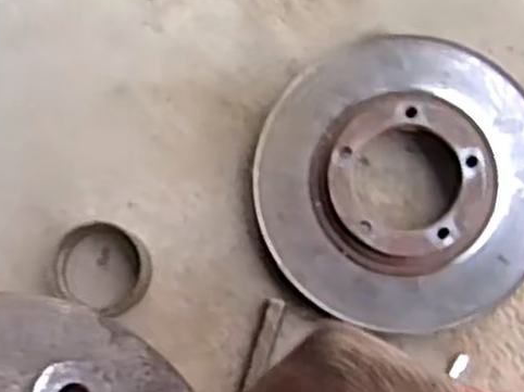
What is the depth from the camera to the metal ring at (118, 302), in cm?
72.1
